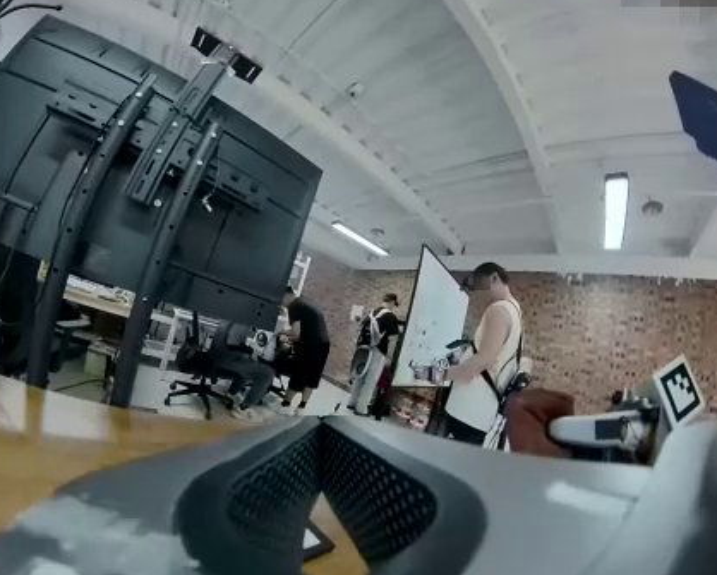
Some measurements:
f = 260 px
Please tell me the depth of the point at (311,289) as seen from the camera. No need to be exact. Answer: About 504 centimeters from the camera.
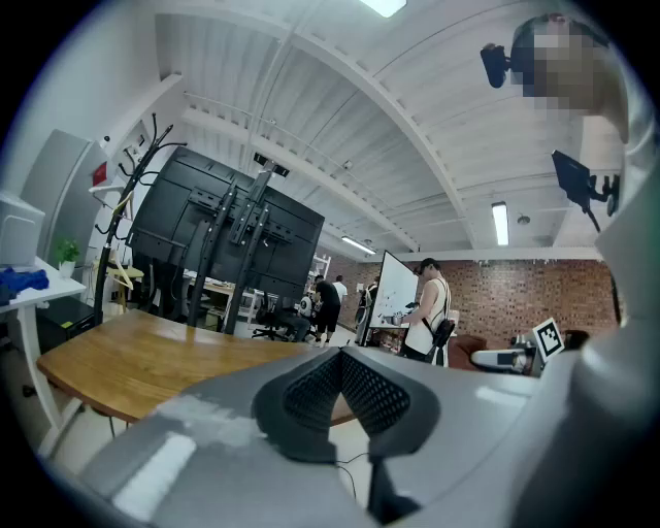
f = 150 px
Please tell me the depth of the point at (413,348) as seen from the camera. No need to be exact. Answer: About 131 centimeters from the camera.
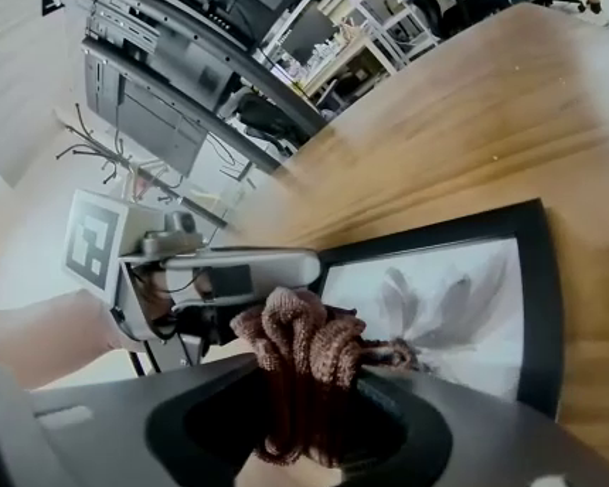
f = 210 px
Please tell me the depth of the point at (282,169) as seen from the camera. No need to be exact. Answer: About 58 centimeters from the camera.
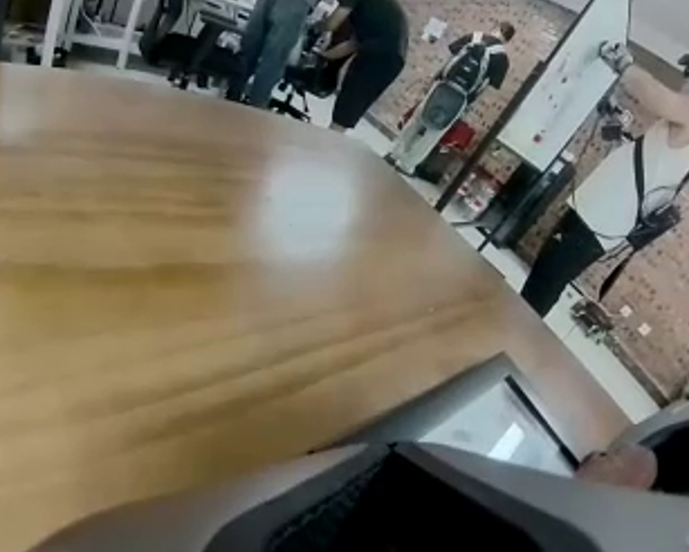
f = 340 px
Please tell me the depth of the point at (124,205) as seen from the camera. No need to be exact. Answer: About 17 centimeters from the camera.
